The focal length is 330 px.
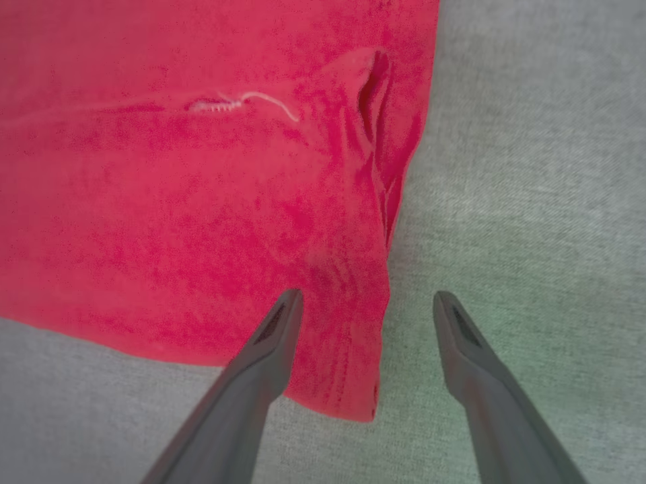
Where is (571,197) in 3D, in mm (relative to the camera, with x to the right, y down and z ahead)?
(88, -16, 107)

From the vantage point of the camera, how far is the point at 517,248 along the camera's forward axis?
110 mm

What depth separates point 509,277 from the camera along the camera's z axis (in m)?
0.111

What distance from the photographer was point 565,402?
0.346 feet

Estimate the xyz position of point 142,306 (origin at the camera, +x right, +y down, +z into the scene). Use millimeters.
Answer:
(-74, 27, 145)

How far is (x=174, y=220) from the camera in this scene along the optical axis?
0.139 metres

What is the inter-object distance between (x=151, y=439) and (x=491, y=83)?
0.666ft

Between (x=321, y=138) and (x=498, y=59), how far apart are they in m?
0.072

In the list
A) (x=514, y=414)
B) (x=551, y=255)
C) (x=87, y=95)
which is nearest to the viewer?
(x=514, y=414)

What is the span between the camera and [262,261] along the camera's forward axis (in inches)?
5.12

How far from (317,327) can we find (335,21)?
0.387 ft

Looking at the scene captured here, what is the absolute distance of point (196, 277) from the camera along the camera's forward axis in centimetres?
13.7

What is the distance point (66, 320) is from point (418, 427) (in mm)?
158

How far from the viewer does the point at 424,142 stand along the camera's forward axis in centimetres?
11.9

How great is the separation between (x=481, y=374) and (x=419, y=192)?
0.224 feet

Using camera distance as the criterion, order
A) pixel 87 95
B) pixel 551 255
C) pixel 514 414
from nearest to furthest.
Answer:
pixel 514 414 < pixel 551 255 < pixel 87 95

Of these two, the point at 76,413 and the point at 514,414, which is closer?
the point at 514,414

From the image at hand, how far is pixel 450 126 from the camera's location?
4.60 inches

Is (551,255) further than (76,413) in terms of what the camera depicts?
No

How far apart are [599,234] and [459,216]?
4.9cm

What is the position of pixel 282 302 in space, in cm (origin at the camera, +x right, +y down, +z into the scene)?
(-1.2, 1.8, 10.0)

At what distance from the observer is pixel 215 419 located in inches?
2.59
